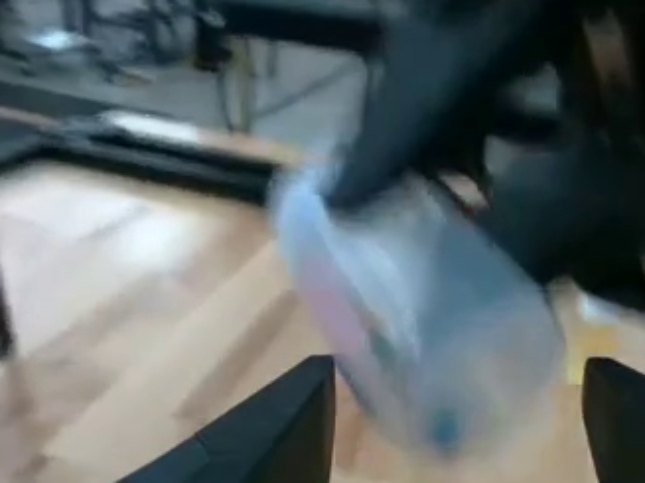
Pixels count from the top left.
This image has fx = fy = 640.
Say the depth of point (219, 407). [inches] 14.1 in.
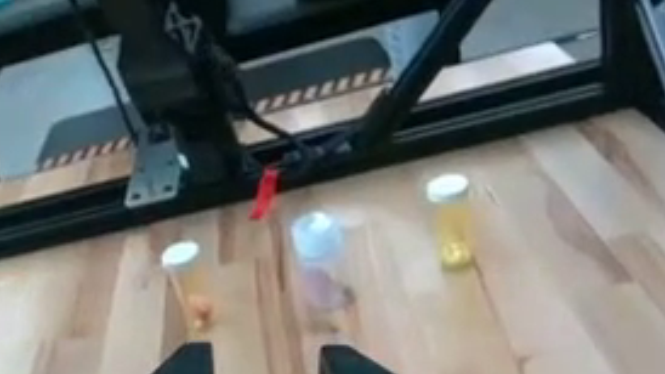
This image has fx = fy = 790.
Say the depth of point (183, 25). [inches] 24.6 in.
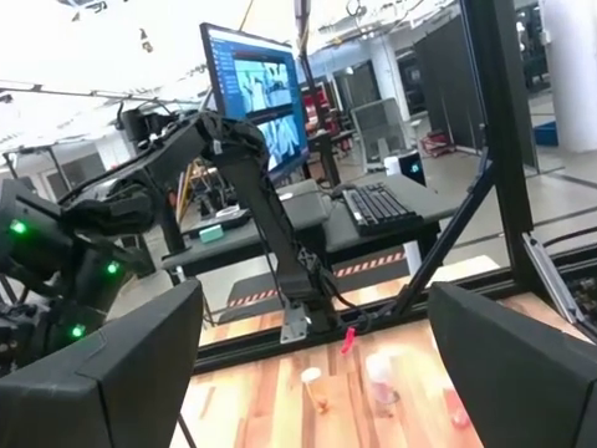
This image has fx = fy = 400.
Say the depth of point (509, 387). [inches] 3.0 in.
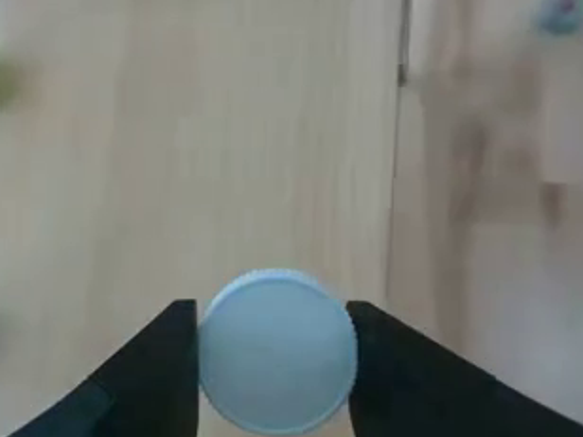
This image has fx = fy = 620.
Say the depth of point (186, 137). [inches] 7.8 in.
